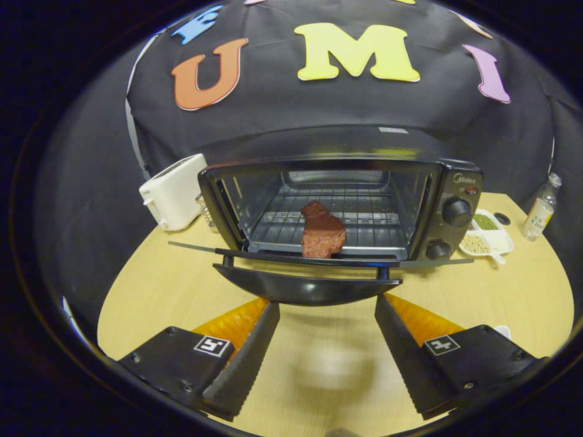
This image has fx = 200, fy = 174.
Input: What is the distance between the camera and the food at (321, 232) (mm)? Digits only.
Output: 268
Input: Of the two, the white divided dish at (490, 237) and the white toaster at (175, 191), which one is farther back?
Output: white toaster
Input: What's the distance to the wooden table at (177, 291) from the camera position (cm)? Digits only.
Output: 29.3
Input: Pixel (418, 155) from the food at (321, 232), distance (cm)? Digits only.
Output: 16.9
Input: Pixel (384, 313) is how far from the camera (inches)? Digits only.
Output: 4.3
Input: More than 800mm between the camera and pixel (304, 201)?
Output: No.
